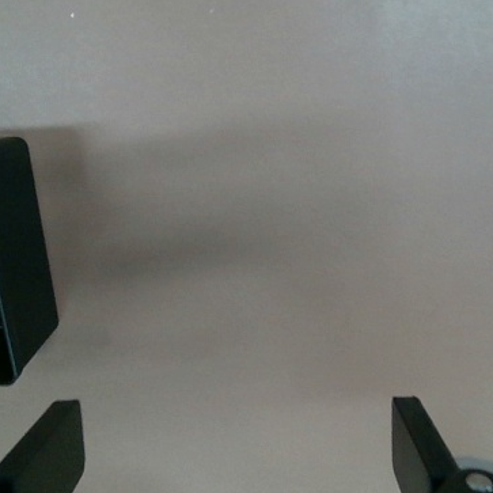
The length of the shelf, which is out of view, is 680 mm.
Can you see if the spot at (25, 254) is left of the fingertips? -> yes
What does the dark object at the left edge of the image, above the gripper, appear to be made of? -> It appears to be made of a smooth, dark, rigid material, possibly plastic or painted metal.
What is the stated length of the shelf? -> 680 mm
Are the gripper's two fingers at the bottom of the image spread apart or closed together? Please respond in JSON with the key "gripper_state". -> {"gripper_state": "spread apart"}
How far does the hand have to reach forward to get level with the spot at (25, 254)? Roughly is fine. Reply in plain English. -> Approximately 36 centimeters.
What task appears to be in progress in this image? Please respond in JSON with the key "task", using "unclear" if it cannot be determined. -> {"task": "unclear"}
